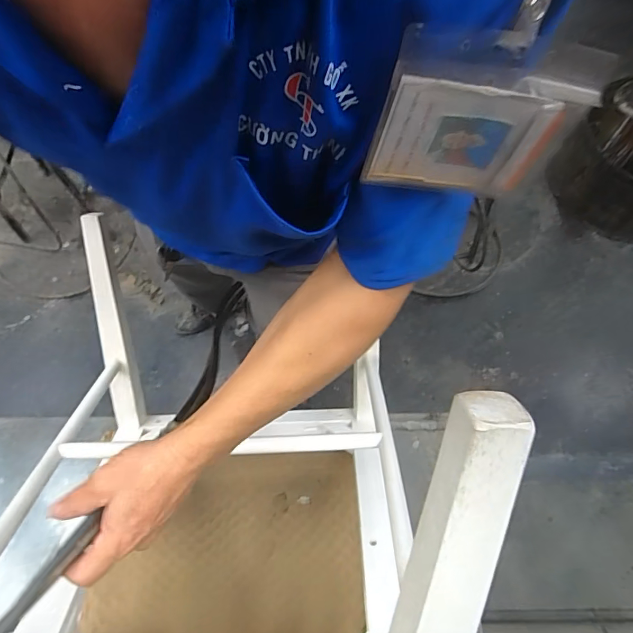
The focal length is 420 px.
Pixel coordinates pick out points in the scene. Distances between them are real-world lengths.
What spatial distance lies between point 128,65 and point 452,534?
287 mm

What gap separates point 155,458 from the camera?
1.133 ft

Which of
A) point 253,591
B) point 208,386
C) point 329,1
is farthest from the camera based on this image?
point 253,591

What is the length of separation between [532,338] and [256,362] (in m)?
1.266

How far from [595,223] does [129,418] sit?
63.24 inches

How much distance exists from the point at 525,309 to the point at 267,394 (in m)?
1.299

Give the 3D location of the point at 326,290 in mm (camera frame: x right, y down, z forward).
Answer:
(8, -22, 349)

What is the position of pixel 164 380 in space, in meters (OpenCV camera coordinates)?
(-0.480, 0.201, 1.325)

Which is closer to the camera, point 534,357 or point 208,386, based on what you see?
point 208,386

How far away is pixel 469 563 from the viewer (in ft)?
0.722

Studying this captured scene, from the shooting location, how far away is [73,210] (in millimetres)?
1547

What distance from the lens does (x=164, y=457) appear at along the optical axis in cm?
34.5

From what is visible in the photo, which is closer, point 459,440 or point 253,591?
point 459,440

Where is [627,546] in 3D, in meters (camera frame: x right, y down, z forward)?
(0.824, 0.609, 1.113)

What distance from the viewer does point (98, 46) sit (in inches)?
8.02

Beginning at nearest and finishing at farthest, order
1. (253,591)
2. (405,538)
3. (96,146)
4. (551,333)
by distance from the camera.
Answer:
(96,146) < (405,538) < (253,591) < (551,333)

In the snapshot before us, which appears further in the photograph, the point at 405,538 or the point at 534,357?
the point at 534,357

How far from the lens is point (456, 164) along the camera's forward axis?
0.757ft

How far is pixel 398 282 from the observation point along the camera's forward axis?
33.3cm

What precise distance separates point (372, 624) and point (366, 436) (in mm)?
199

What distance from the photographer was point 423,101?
19.7 cm

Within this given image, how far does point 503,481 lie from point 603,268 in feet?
5.209

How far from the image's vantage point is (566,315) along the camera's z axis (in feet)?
4.613
